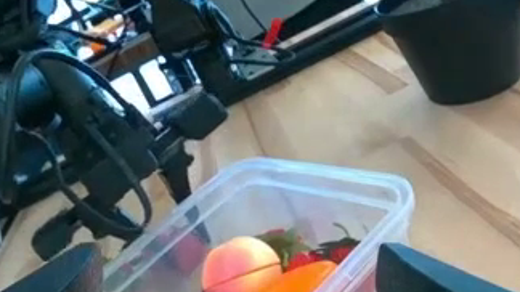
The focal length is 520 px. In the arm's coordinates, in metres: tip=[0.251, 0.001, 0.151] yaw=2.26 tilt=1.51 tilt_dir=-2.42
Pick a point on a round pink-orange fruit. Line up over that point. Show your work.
Round pink-orange fruit: pixel (243, 262)
Where the gripper would land: below the picture
Error right in the picture ≈ -0.042 m
Error up in the picture ≈ 0.177 m
Picture right, in the arm's axes = (cos(yaw), sin(yaw)) = (cos(2.26), sin(2.26)) = (-0.636, 0.772)
Picture up, in the arm's axes = (-sin(yaw), cos(yaw)) = (-0.772, -0.636)
Move = error right * picture right + error up * picture up = -0.042 * (-0.636, 0.772) + 0.177 * (-0.772, -0.636) = (-0.110, -0.145) m
New position = tip + move = (0.251, 0.001) + (-0.110, -0.145) = (0.141, -0.144) m
Distance to move = sqrt((-0.110)^2 + (-0.145)^2) = 0.182 m
Lined up before the move (within 0.02 m)? 0.182 >= 0.02, so no
